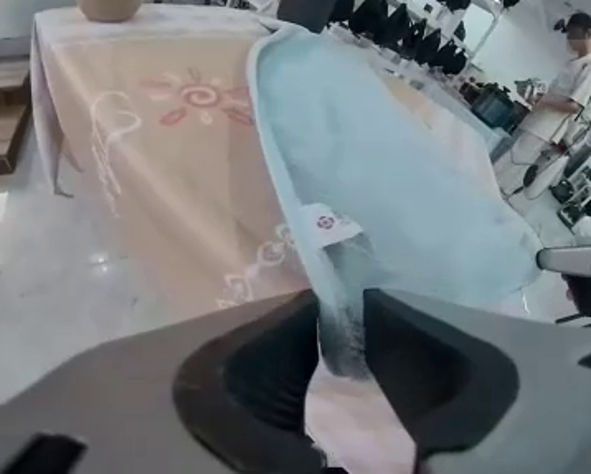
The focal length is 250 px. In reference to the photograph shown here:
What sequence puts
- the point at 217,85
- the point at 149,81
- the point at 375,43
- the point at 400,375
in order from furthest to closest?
the point at 375,43, the point at 217,85, the point at 149,81, the point at 400,375

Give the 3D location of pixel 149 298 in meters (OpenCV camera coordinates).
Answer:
(-0.070, 0.032, 0.118)

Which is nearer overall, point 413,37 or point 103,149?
point 103,149

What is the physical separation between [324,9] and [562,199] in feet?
19.00

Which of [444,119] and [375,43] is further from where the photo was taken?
[375,43]

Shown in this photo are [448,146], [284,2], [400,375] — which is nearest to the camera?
[400,375]

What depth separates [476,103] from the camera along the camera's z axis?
4.232 ft

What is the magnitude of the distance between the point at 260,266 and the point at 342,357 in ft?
0.21

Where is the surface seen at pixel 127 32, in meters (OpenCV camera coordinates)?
(-0.237, -0.247, 0.232)

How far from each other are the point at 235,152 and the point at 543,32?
19.365ft

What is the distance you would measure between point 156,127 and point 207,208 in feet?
0.28

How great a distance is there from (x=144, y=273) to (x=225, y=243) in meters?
0.05

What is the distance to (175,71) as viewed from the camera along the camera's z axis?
0.22 meters

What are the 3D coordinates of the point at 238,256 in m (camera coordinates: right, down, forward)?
(-0.032, 0.012, 0.145)

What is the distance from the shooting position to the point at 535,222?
2346 mm

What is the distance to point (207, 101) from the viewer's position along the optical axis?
0.21 meters

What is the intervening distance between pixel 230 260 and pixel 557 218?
489.7 cm

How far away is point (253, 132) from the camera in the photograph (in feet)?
0.68

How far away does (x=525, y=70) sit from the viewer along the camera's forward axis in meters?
2.68

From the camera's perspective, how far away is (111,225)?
12.7 centimetres

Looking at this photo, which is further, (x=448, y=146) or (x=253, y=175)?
(x=448, y=146)

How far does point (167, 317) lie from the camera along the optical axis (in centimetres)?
11.7

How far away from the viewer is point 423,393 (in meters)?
0.07
